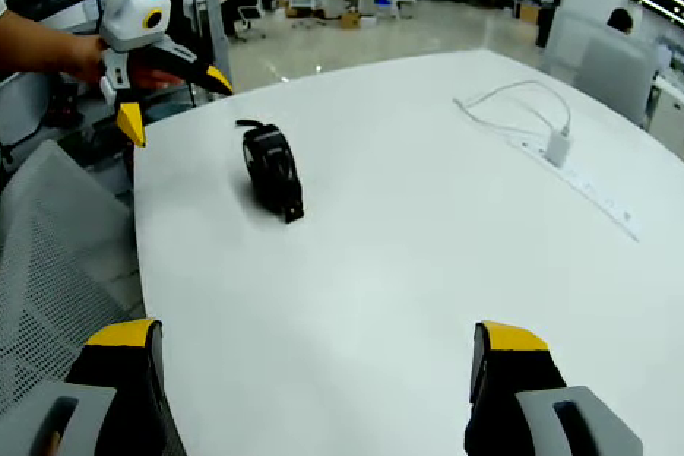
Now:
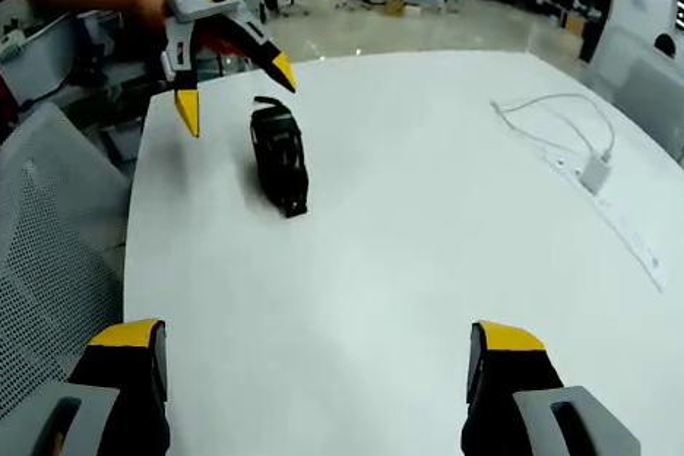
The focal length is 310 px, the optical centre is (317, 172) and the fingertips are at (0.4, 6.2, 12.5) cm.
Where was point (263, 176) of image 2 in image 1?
[258, 189]
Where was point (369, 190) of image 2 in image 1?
[354, 192]
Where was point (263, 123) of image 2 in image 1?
[256, 141]
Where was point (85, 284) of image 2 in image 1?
[104, 310]
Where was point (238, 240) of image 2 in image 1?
[245, 248]
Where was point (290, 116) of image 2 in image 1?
[278, 132]
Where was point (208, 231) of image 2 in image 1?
[213, 246]
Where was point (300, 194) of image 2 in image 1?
[296, 200]
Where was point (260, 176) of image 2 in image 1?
[256, 189]
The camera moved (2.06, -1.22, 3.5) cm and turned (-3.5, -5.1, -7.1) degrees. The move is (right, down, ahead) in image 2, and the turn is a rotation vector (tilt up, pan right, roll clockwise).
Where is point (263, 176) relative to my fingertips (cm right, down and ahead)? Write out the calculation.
Match in image 1: (258, 189)
Lens distortion: small
Without the rotation = (258, 189) rotated by (3.5, 5.1, 7.1) degrees = (286, 164)
Shift in x = 286 − 263 = 23 px
Pixels from centre = 286 − 317 = -31 px
Depth = (focal length × move right − pixels from centre × move ahead) / shift = (310 × 2.06 − (-31) × 3.5) / 23 = (638.6 − (-108.5)) / 23 = 747.1 / 23 = 32.5 cm
Right of the camera = (x − centre x) × depth / focal length = (263 − 317) × 32.5 / 310 = -5.7 cm
Down from the camera = (y − centre y) × depth / focal length = (176 − 172) × 32.5 / 310 = 0.4 cm
Offset = (right, down, depth) − fingertips = (-5.7, 0.4, 32.5) − (0.4, 6.2, 12.5) = (-6.1, -5.8, 20.0) cm
Between the fingers? no
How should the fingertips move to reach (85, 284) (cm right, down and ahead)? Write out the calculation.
Match in image 1: (104, 310)
Lens distortion: too large to triangulate
Depth by eye ≈ 22.3 cm
Right of the camera ≈ -22.4 cm
Down from the camera ≈ 10.8 cm
Offset = (right, down, depth) − fingertips = (-22.4, 10.8, 22.3) − (0.4, 6.2, 12.5) = (-22.8, 4.6, 9.8) cm
Between the fingers? no
